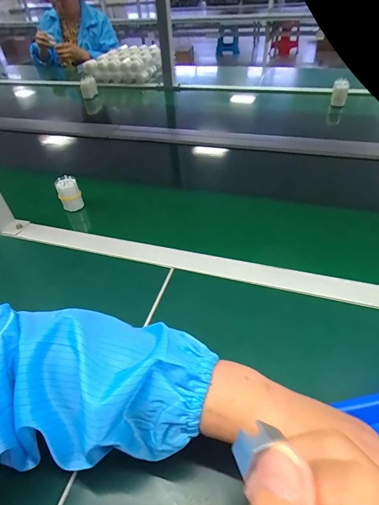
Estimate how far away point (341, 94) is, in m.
0.916
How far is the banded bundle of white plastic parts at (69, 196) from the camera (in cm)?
58.1
